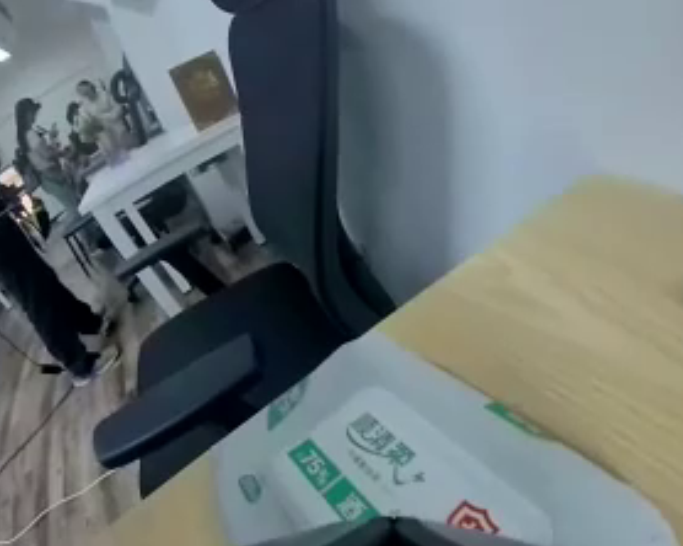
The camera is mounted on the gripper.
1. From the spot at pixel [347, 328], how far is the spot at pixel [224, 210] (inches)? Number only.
76.5
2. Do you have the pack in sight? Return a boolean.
true
